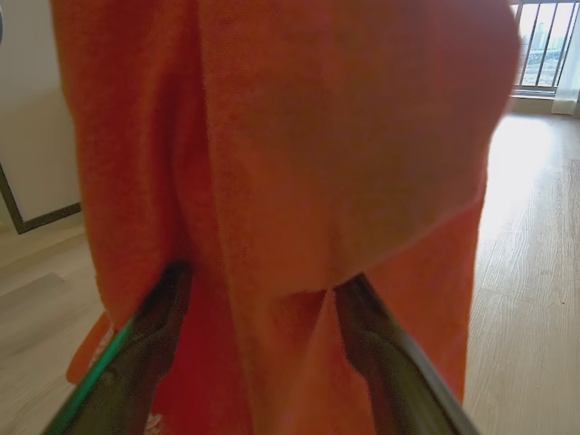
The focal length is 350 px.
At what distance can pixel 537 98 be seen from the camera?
9.542 ft

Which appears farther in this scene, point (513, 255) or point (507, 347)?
point (513, 255)

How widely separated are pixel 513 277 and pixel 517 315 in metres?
0.16

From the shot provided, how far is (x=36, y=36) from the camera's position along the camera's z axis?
1152mm

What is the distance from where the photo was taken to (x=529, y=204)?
4.611ft

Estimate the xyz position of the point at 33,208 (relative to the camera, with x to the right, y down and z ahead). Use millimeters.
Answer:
(-1011, -35, 1303)

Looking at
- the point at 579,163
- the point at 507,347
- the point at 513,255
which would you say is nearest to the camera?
the point at 507,347

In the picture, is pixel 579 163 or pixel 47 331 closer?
pixel 47 331

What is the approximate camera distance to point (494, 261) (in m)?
1.06

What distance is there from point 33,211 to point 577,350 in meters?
1.72

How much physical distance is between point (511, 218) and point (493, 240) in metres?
0.21

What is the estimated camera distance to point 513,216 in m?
1.32

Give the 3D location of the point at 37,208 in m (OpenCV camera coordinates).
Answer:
(-1.005, -0.036, 1.316)

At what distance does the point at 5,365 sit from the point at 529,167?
7.006 ft

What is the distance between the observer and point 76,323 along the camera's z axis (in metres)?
0.83

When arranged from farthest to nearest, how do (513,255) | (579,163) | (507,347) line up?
(579,163) > (513,255) > (507,347)

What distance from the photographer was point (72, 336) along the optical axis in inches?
30.93

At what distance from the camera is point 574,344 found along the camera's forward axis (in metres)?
0.79

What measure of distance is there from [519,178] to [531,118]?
1.43 m

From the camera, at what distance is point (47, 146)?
50.59 inches

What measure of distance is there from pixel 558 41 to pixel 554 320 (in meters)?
2.84

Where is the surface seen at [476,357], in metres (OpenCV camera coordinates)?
(0.371, 0.281, 0.742)
